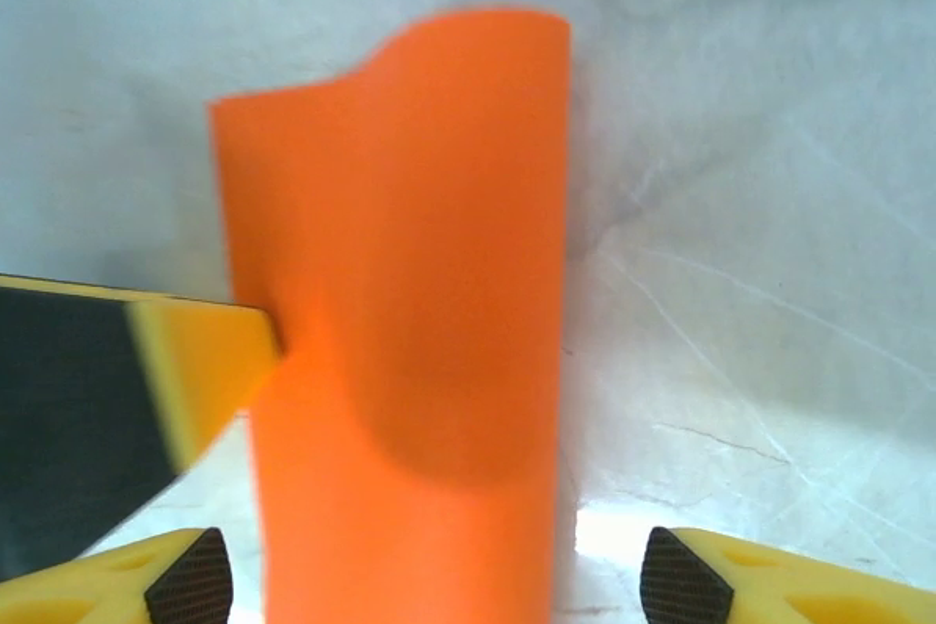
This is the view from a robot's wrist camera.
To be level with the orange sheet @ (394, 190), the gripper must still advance 60 millimeters.
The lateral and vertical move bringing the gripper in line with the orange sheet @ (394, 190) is 9 millimeters left and 41 millimeters up.
